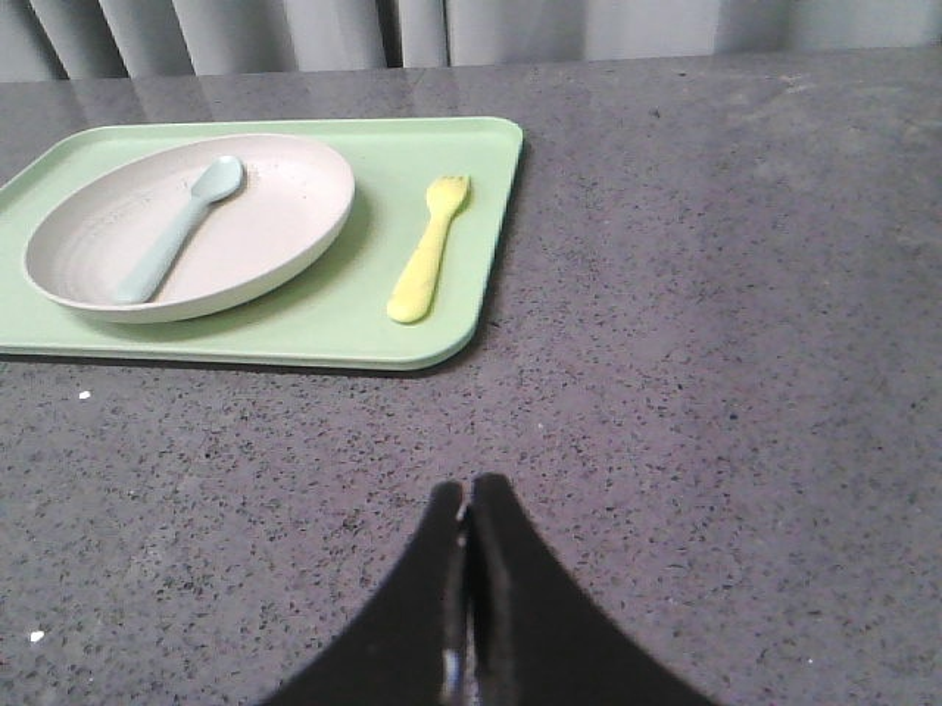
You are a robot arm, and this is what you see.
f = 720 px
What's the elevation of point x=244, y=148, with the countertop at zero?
22 mm
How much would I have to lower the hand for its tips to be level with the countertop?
144 mm
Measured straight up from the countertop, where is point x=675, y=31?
17 mm
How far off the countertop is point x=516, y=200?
0 mm
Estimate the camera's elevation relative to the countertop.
244 mm
